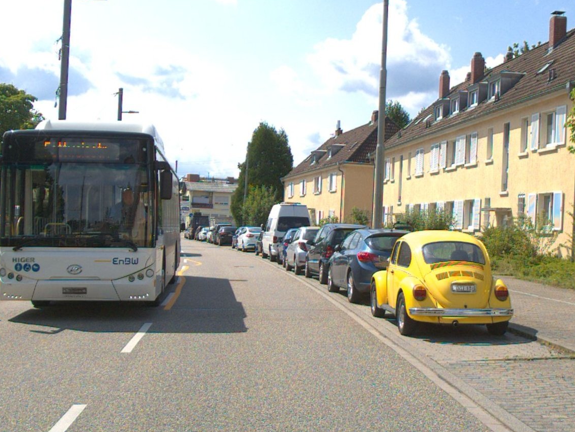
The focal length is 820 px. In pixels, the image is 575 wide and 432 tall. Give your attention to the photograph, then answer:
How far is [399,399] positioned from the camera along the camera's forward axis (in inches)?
298

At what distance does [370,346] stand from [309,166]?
67564 millimetres

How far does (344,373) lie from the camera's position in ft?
29.4

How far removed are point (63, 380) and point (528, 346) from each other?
6015mm

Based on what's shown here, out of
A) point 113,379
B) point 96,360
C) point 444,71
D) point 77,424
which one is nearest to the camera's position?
point 77,424

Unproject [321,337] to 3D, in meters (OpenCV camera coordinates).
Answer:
(0.48, 1.65, 11.75)

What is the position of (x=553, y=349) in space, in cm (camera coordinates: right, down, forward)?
(346, 164, 1067)

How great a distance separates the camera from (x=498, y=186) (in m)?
34.6

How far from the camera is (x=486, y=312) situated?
11.4 m

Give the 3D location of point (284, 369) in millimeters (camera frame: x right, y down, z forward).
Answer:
(-27, 1615, 9096)

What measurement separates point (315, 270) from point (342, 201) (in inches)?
1570

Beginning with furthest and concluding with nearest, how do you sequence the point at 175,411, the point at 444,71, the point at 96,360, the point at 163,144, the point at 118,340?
the point at 444,71 → the point at 163,144 → the point at 118,340 → the point at 96,360 → the point at 175,411

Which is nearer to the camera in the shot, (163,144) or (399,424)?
(399,424)

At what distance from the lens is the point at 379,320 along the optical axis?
13915mm

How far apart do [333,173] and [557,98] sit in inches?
1477

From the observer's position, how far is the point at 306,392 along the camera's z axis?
7799mm

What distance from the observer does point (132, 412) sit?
7.09 metres

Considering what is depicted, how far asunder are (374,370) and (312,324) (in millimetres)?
4351

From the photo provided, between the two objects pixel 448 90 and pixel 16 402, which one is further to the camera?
pixel 448 90

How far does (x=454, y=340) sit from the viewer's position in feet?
37.4

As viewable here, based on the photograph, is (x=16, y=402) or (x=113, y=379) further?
(x=113, y=379)

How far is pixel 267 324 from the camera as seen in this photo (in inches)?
524

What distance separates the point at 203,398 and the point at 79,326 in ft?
18.8
